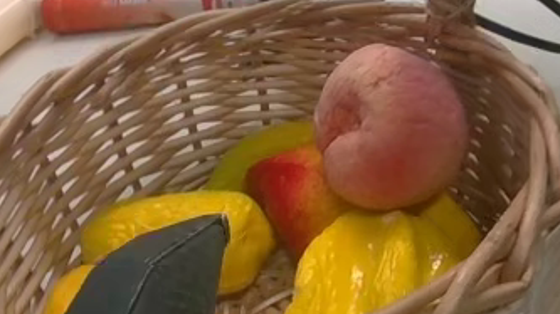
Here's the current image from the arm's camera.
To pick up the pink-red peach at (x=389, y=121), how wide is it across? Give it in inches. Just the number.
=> 2.0
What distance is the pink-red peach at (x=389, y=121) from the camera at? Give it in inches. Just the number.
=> 8.3
